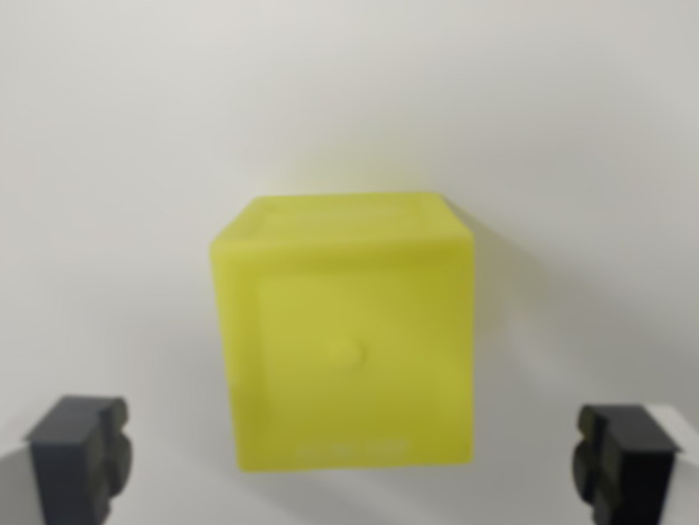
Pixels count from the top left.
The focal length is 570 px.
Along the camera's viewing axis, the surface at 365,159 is 163 millimetres out.
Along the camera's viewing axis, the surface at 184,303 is 175 millimetres out.
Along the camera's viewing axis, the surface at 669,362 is 179 millimetres out.
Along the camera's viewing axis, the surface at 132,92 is 159 millimetres out.
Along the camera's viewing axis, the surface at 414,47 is 155 millimetres out.
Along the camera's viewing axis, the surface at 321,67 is 156 millimetres out.
